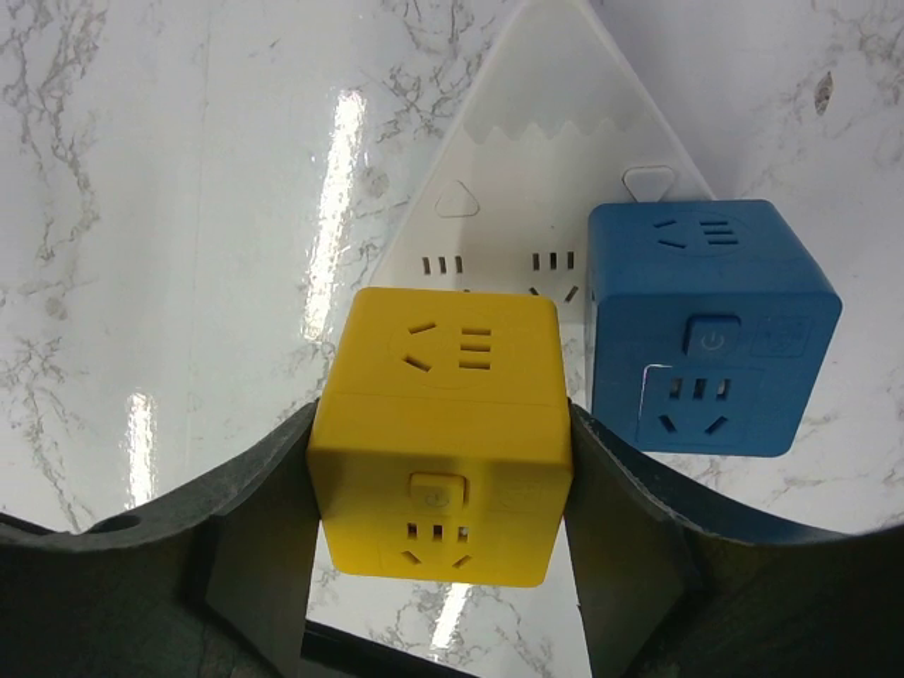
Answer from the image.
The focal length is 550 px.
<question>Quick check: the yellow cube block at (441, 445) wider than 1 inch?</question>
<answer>yep</answer>
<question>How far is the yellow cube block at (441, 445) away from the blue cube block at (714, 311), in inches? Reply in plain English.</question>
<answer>A string stretched from the yellow cube block at (441, 445) to the blue cube block at (714, 311) would measure 3.1 inches.</answer>
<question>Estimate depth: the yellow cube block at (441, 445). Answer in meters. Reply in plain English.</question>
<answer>The distance from the camera to the yellow cube block at (441, 445) is 0.119 meters.</answer>
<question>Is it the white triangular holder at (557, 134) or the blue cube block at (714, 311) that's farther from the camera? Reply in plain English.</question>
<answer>When the white triangular holder at (557, 134) and the blue cube block at (714, 311) are compared by camera distance, the farther is the white triangular holder.</answer>
